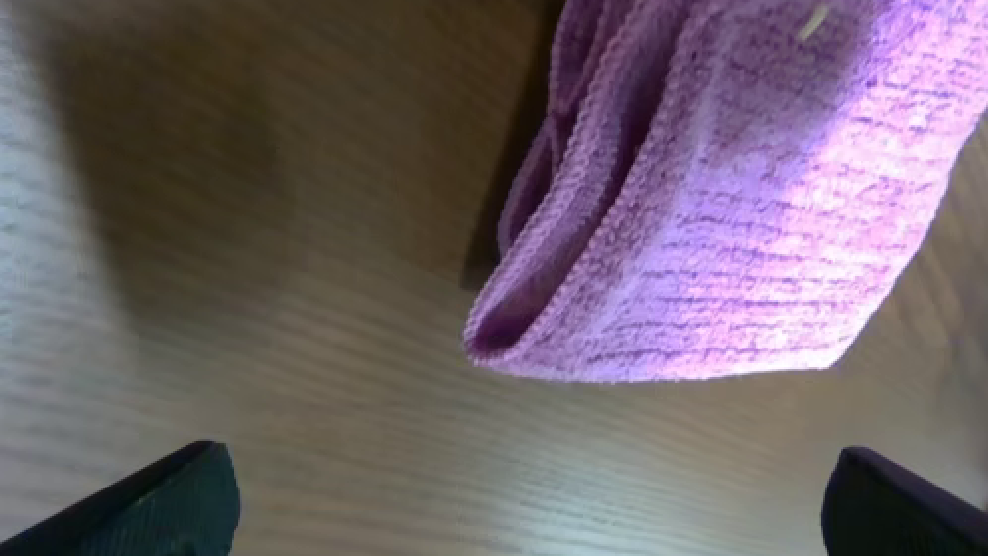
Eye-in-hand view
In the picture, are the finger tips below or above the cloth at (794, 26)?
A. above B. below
B
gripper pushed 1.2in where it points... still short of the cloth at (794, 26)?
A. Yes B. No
A
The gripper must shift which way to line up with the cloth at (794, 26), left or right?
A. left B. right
B
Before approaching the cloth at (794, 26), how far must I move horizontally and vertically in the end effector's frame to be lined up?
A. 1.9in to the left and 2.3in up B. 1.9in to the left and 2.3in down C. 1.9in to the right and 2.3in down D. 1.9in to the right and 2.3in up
D
